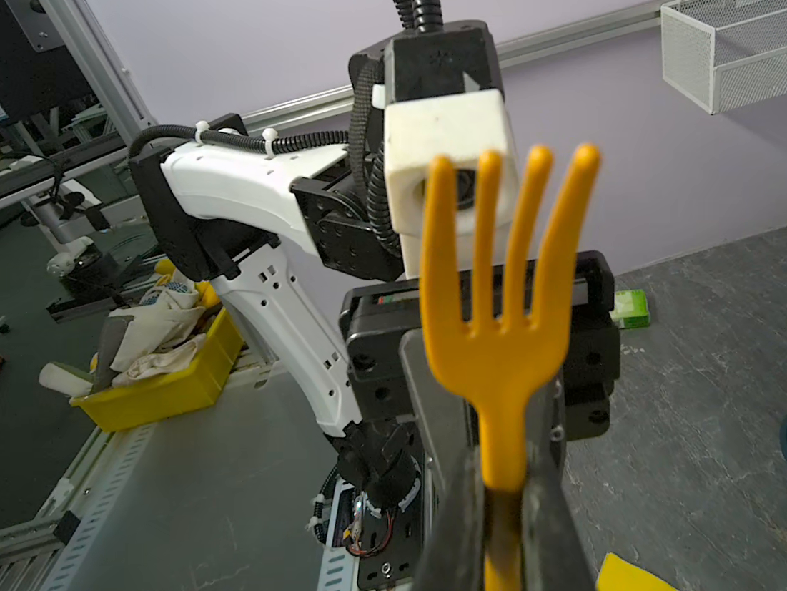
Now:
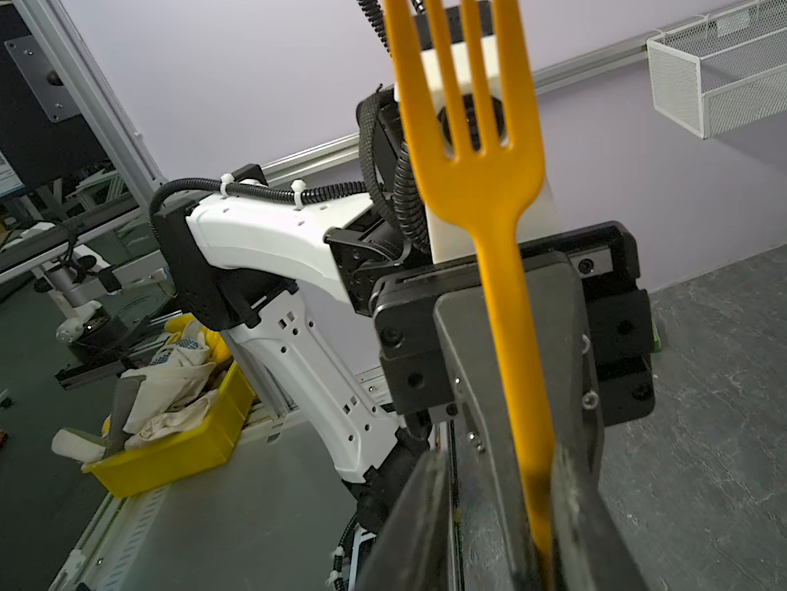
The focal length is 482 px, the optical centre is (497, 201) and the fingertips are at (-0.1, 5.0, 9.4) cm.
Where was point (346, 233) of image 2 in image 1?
[312, 183]
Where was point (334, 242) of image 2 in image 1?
[299, 191]
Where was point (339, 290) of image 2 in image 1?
[307, 242]
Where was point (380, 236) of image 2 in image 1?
[345, 187]
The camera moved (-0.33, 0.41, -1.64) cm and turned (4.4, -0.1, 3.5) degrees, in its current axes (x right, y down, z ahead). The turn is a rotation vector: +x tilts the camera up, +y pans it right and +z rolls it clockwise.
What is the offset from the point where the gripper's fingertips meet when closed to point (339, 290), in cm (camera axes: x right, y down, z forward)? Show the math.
Same point in image 1: (307, 242)
Lens distortion: small, but non-square pixels can throw off triangulation
Estimated depth ≈ 32.4 cm
Right of the camera ≈ -10.7 cm
Down from the camera ≈ 5.6 cm
From the fingertips = (right, down, depth) - fingertips = (-10.7, 5.6, 32.4) - (-0.1, 5.0, 9.4) = (-10.6, 0.6, 23.0) cm
Would closing now pinch that exact spot? no
